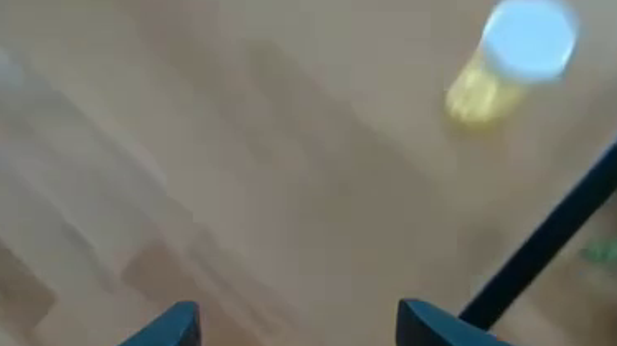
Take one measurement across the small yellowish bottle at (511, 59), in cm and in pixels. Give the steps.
Physical span: about 2.4 cm
Edge pixels: (480, 42), (549, 81)
Apparent span = sqrt((549 - 480)^2 + (81 - 42)^2) = 79 px
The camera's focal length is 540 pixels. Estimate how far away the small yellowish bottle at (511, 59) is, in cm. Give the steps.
Depth = focal length * physical span / apparent span = 540 * 2.4 / 79 = 16.4 cm
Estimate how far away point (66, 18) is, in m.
0.241
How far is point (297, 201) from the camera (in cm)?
22.4
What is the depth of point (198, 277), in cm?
37.2
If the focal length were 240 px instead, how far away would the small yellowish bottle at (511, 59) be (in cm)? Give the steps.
Depth = focal length * physical span / apparent span = 240 * 2.4 / 79 = 7.3 cm
